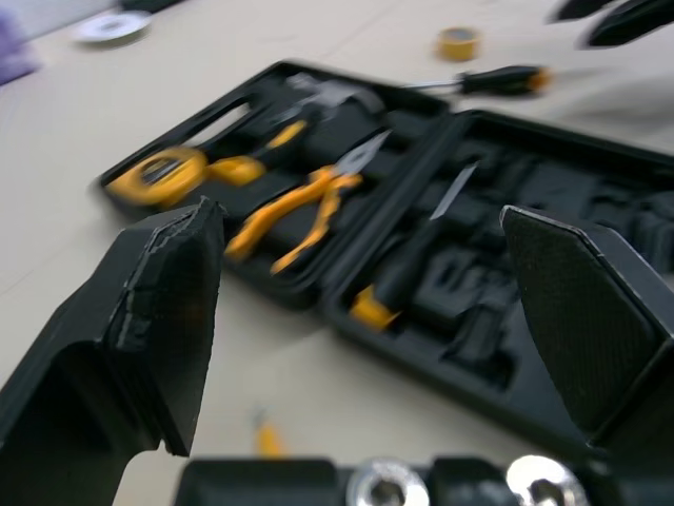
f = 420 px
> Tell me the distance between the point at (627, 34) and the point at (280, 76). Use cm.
29
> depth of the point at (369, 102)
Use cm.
35
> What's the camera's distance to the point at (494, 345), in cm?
21
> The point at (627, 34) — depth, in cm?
29
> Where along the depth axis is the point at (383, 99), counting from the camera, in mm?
360
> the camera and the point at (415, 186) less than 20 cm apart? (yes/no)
No
